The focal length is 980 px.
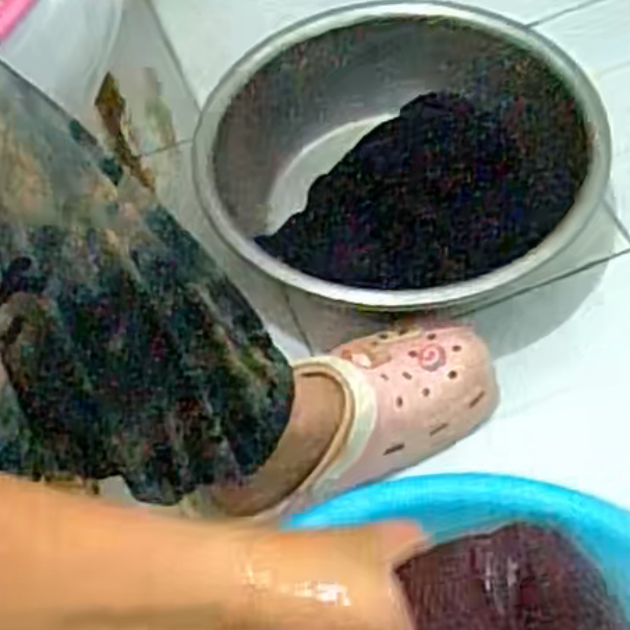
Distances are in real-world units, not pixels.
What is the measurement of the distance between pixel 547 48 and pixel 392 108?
5.91 inches

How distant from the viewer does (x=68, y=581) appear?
1.023ft

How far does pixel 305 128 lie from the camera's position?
0.945 metres

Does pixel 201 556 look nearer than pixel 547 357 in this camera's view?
Yes

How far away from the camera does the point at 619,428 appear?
77.4cm

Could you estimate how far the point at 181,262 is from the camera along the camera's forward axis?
498 mm

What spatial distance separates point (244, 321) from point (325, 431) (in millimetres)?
117

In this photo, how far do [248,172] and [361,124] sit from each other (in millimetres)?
125

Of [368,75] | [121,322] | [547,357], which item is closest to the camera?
[121,322]

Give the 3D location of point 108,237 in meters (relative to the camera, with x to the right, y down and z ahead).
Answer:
(-0.090, -0.034, 0.427)

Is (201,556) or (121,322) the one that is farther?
(121,322)

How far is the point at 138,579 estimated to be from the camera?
32.3 centimetres

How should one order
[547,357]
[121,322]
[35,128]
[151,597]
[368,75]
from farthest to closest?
[368,75], [547,357], [121,322], [35,128], [151,597]

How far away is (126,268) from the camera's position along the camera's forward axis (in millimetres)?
445

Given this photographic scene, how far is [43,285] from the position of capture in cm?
41.1

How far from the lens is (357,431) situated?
2.241 feet

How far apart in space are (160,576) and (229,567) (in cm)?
2.3

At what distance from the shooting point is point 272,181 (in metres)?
0.975

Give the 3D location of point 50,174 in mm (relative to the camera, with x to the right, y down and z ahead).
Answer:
(-107, -57, 397)

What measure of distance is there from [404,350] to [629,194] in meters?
0.329

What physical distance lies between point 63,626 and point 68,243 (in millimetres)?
159

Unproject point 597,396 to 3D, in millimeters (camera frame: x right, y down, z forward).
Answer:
(226, 65, 781)

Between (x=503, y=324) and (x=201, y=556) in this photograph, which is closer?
(x=201, y=556)
